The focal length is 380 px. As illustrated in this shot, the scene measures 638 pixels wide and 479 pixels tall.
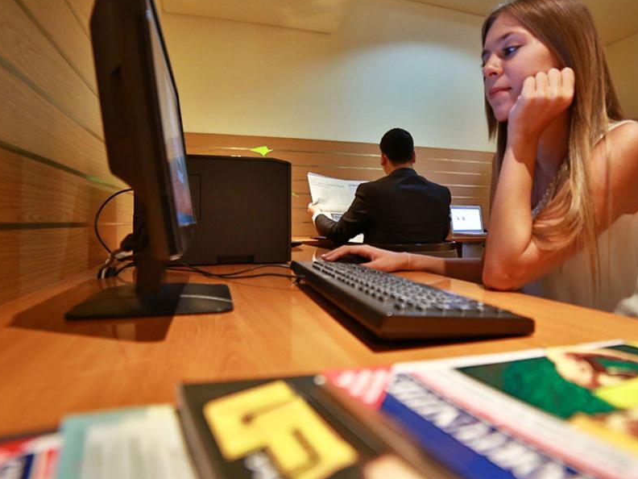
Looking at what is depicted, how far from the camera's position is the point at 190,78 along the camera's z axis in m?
2.66

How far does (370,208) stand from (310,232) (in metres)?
0.84

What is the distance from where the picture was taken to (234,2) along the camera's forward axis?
2.48 metres

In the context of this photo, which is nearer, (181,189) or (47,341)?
(47,341)

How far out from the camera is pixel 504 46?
3.34 feet

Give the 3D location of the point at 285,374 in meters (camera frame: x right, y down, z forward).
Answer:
(-0.03, 0.11, 0.33)

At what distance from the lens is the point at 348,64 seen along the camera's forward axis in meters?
3.01

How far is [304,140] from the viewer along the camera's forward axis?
2.89 metres

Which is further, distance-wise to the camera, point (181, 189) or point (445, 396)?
point (181, 189)

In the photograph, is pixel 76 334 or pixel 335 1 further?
pixel 335 1

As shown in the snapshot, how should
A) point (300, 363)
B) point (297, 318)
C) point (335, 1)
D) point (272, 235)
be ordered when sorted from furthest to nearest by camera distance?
point (335, 1)
point (272, 235)
point (297, 318)
point (300, 363)

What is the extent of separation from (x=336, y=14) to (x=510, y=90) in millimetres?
2057

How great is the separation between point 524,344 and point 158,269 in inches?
18.5

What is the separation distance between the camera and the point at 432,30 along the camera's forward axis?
128 inches

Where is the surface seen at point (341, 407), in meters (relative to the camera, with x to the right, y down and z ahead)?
(0.01, 0.11, 0.25)

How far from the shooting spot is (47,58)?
29.6 inches

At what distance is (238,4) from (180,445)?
2905 mm

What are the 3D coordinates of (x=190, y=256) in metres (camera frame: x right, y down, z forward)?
(-0.39, 0.05, 1.15)

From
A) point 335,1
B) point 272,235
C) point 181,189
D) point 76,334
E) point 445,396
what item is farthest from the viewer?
point 335,1

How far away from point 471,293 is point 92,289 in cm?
75

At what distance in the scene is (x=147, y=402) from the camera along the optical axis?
10.8 inches

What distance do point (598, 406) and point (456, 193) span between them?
321 cm

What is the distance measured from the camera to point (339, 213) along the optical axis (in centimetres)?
271
